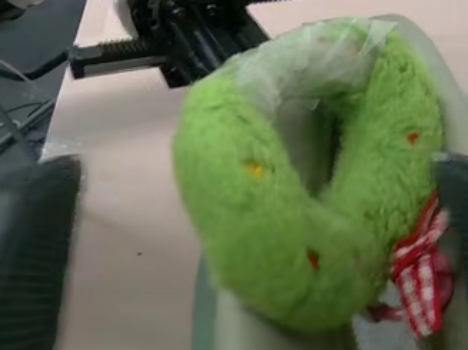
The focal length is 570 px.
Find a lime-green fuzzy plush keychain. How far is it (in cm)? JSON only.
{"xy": [299, 249], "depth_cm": 10.6}
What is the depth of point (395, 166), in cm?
12.0
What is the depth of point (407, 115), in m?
0.128
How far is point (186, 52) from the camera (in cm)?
23.7
